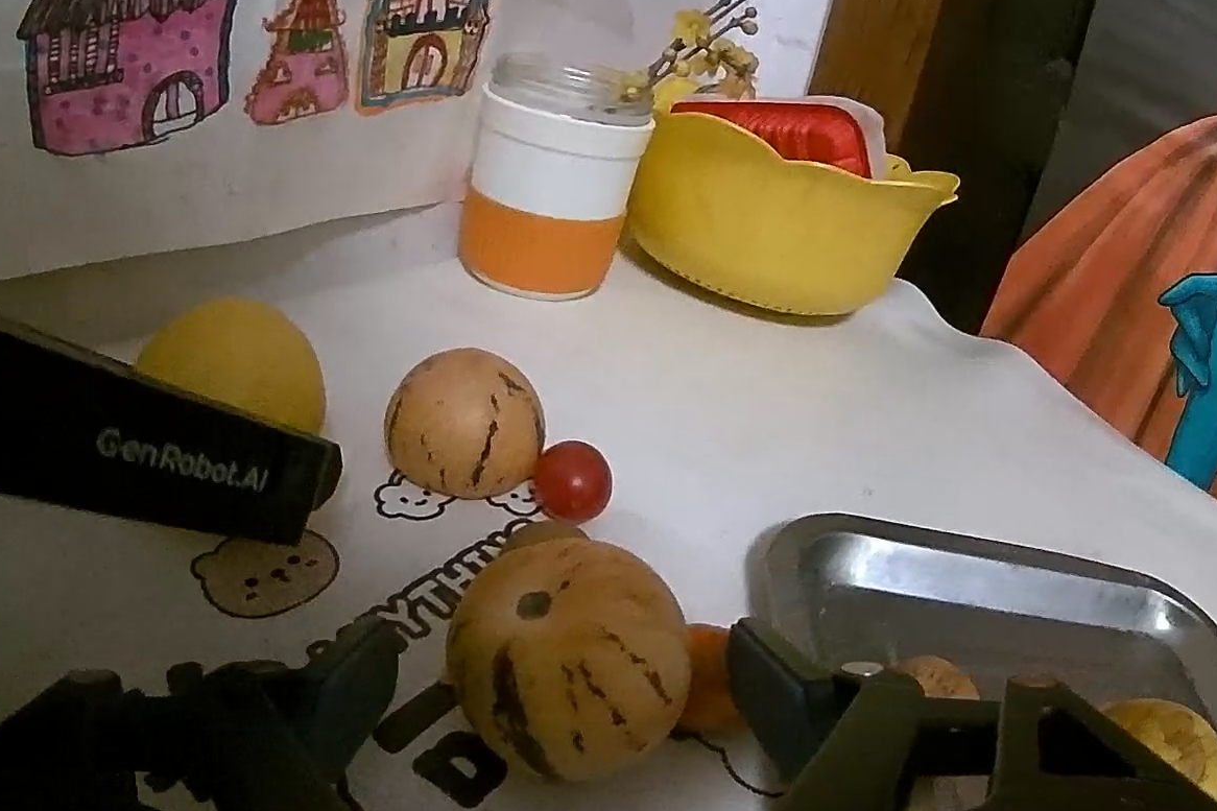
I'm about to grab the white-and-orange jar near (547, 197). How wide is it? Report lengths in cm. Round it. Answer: 8 centimeters
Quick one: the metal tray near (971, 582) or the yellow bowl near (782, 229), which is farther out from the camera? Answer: the yellow bowl
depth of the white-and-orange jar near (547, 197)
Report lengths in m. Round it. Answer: 0.34 meters
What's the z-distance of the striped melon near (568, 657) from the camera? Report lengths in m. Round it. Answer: 0.14 meters
